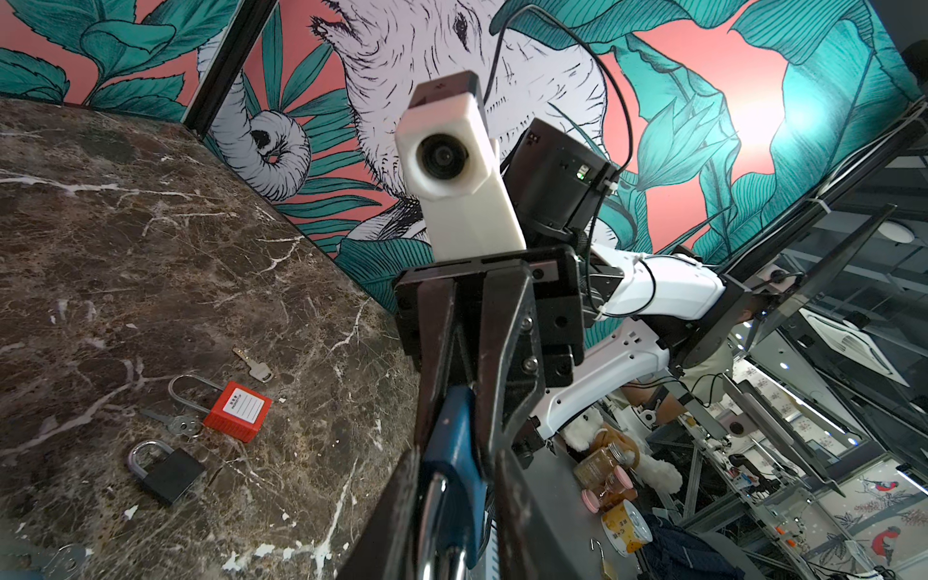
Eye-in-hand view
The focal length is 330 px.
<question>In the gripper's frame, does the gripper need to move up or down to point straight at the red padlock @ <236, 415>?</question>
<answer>down</answer>
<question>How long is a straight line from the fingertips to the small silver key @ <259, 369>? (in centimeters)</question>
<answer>37.1 cm</answer>
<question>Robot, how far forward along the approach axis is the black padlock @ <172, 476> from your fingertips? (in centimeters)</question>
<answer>10.5 cm</answer>
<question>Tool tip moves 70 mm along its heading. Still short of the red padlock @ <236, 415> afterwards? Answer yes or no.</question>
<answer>yes</answer>
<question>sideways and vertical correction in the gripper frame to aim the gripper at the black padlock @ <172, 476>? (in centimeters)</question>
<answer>21.9 cm to the left, 15.6 cm down</answer>
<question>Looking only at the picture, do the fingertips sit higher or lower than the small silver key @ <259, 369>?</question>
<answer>lower</answer>
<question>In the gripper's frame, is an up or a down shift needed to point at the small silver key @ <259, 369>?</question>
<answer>down</answer>
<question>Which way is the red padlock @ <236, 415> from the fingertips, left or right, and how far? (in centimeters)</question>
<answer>20.4 cm to the left</answer>
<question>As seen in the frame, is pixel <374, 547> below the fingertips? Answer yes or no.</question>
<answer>yes</answer>
